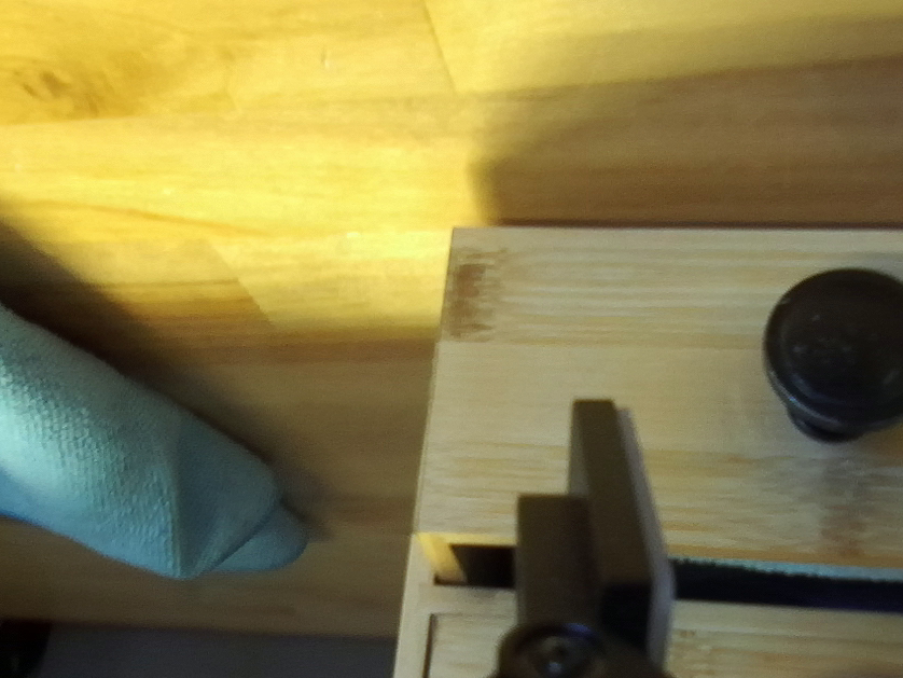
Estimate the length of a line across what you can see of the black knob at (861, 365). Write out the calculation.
Actual size ≈ 3.0 cm
Edge pixels: (826, 271), (884, 427)
Size in pixels = √((884 - 826)² + (427 - 271)²) = 166 px
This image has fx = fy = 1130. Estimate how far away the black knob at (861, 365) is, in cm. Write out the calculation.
Distance from the camera = focal length × actual size / size in pixels = 1130 × 3.0 / 166 = 20.4 cm
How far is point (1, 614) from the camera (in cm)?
71.2
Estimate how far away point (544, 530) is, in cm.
12.6
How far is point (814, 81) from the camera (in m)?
0.205
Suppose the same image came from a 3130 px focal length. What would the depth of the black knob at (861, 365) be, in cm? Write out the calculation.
Distance from the camera = focal length × actual size / size in pixels = 3130 × 3.0 / 166 = 56.6 cm
